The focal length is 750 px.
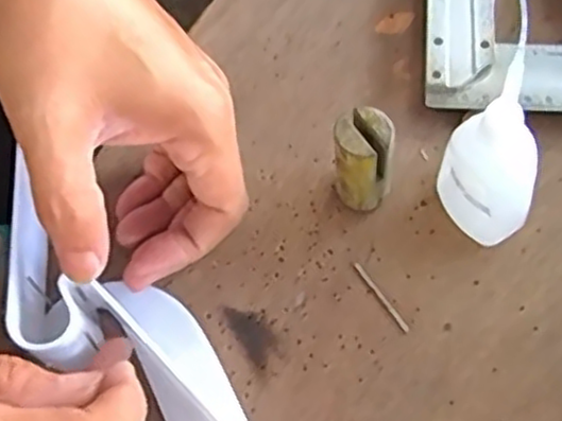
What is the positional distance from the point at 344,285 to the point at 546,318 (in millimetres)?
87

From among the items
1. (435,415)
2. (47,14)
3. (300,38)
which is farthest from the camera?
(300,38)

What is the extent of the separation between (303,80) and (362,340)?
0.449 feet

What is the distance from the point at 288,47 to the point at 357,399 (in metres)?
0.182

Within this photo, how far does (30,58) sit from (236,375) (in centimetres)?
14.7

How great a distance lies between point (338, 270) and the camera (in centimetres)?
33.3

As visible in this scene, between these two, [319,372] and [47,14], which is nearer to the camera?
[47,14]

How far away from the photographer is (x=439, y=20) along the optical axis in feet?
1.207

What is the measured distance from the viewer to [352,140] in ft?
0.995

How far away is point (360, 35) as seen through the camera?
1.276 feet

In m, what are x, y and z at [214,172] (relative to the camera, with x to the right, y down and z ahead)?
(-0.025, -0.015, 0.298)

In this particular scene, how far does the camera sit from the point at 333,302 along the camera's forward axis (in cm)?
32.7

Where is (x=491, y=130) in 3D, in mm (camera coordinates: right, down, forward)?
(79, -30, 276)

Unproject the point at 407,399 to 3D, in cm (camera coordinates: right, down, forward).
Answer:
(5.1, 7.6, 30.6)

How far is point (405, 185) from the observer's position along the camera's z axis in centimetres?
34.9

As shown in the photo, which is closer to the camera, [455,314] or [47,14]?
[47,14]

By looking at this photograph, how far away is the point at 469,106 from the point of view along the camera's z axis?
0.353 m

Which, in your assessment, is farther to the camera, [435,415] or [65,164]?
[435,415]

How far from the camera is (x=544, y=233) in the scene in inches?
13.07

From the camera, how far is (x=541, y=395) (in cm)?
29.9

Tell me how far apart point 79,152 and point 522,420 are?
198 mm

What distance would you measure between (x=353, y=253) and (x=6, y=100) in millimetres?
154

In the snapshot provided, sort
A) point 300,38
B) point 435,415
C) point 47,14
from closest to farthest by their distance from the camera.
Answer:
point 47,14 < point 435,415 < point 300,38
